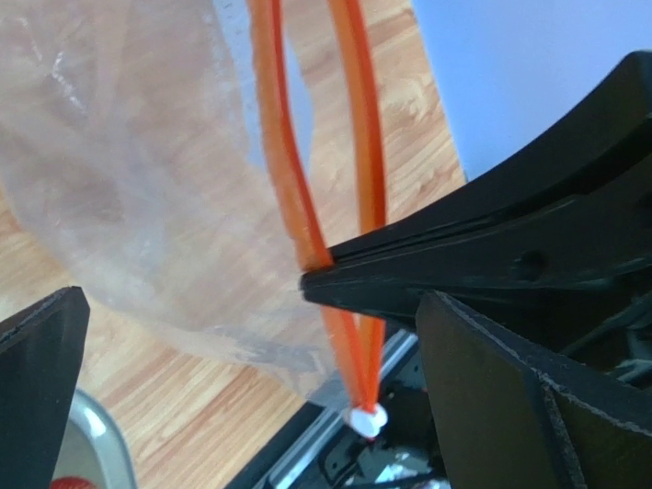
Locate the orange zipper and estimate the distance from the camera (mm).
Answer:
[273,98], 191 mm

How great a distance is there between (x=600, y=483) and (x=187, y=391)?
1.323 feet

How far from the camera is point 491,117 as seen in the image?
0.691m

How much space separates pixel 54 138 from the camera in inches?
14.08

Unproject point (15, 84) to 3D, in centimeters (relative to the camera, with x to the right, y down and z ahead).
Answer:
(-18.9, -9.8, 34.0)

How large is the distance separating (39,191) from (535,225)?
306mm

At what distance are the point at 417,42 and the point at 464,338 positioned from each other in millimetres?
578

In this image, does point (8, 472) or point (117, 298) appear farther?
point (117, 298)

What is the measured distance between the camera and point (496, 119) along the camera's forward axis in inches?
27.15

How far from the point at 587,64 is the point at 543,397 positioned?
60.5 cm

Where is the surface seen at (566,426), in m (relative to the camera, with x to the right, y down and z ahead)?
(0.031, 0.024, 0.084)

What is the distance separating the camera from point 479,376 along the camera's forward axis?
0.368 ft

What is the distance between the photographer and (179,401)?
17.38 inches

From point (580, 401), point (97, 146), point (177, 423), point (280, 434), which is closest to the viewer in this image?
point (580, 401)

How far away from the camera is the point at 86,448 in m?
0.313

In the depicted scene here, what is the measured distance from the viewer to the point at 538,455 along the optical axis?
9.0 cm

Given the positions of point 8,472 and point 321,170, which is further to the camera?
point 321,170

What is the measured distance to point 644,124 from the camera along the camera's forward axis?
0.143 meters
